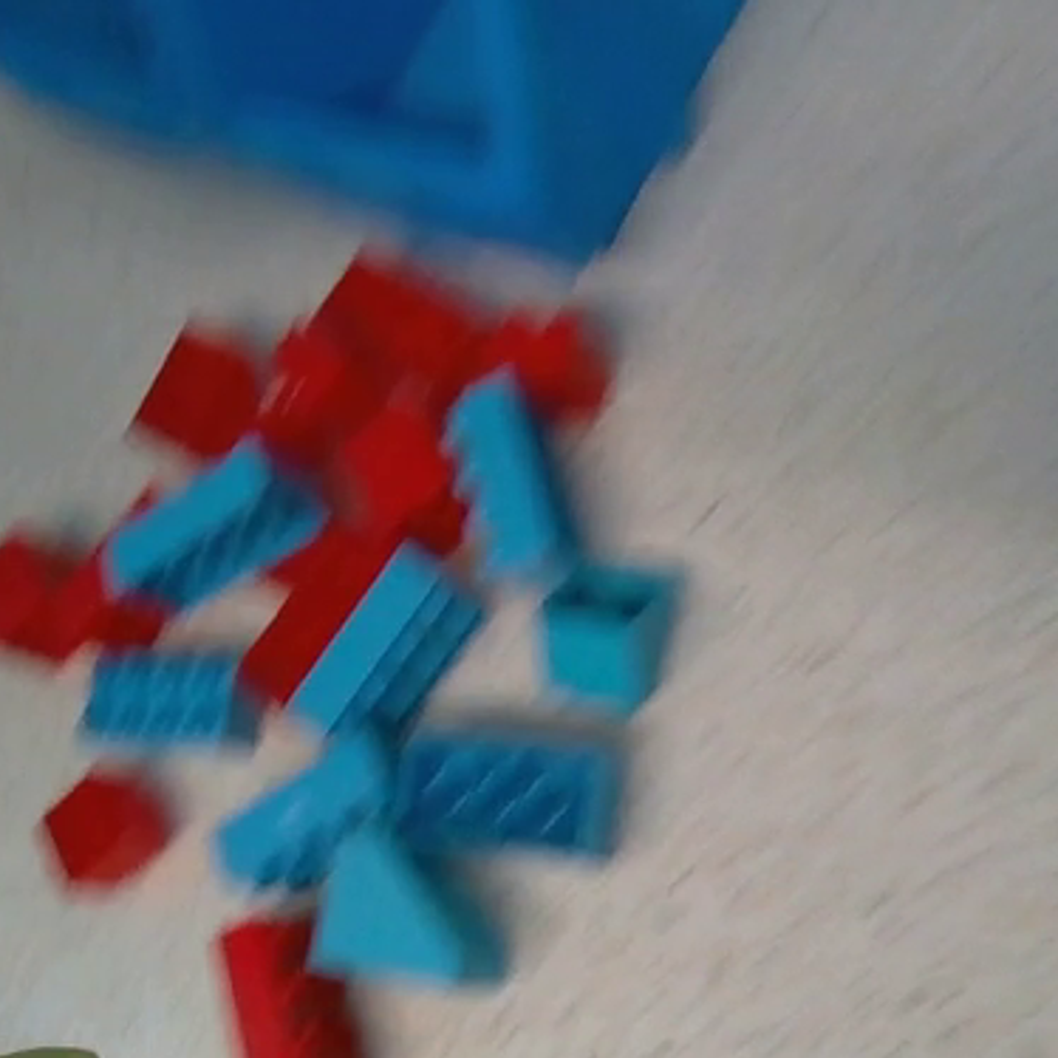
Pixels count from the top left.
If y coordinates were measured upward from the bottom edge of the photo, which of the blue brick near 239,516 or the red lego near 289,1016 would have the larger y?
the blue brick

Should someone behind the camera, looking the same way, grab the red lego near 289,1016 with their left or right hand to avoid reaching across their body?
left

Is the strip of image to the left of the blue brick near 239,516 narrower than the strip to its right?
yes

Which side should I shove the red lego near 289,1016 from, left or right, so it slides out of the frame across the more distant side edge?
left

